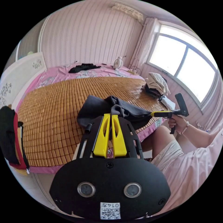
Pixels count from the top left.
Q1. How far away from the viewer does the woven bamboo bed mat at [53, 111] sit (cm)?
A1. That's 40.7 cm.

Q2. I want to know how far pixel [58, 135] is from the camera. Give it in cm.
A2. The depth is 31.8 cm.

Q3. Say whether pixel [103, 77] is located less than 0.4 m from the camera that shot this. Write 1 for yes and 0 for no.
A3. 0

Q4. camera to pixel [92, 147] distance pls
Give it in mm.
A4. The camera is 64 mm from pixel [92, 147].

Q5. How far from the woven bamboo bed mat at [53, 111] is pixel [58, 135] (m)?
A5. The distance is about 0.223 m.

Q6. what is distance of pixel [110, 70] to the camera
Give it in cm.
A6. It's 134.5 cm away.

